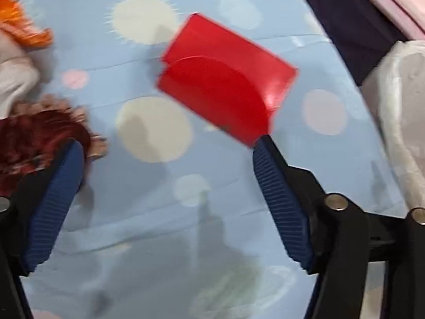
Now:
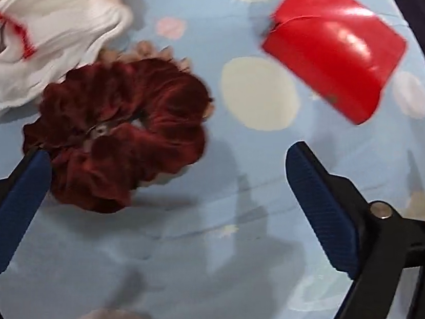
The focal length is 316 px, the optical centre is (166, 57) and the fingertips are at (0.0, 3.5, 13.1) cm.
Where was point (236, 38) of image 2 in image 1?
[134, 81]
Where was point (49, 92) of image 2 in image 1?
out of view
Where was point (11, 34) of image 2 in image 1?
out of view
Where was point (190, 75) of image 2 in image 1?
[77, 122]
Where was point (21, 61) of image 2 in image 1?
out of view
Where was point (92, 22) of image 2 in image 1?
[3, 84]
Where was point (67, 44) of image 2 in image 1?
out of view
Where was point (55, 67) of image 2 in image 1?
out of view
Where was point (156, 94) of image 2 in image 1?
[48, 140]
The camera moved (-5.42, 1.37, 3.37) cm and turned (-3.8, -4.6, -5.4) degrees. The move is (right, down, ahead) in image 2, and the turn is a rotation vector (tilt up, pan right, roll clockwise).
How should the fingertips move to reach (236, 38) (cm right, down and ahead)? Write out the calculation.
In image 1: (134, 81)
Lens distortion: small
With the camera's turn undone = (134, 81) rotated by (3.8, 4.6, 5.4) degrees = (158, 58)
Shift in x = 158 - 236 = -78 px
Pixels from centre = 158 - 166 = -8 px
Depth = (focal length * move right - pixels from centre * move ahead) / shift = (316 * (-5.42) - (-8) * 3.37) / (-78) = (-1712.72 - (-26.96)) / (-78) = -1685.76 / (-78) = 21.6 cm
Right of the camera = (x - centre x) * depth / focal length = (236 - 166) * 21.6 / 316 = 4.8 cm
Down from the camera = (y - centre y) * depth / focal length = (38 - 57) * 21.6 / 316 = -1.3 cm
Offset = (right, down, depth) - fingertips = (4.8, -1.3, 21.6) - (0.0, 3.5, 13.1) = (4.8, -4.8, 8.5) cm
Is that point where the fingertips would close? no
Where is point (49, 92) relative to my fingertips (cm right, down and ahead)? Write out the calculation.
In image 1: out of view, so can't triangulate
Estimated depth ~ 13.7 cm
Right of the camera ~ -5.3 cm
Down from the camera ~ 1.6 cm
Offset = (right, down, depth) - fingertips = (-5.3, 1.6, 13.7) - (0.0, 3.5, 13.1) = (-5.3, -1.9, 0.6) cm
Is that point where the fingertips would close? no
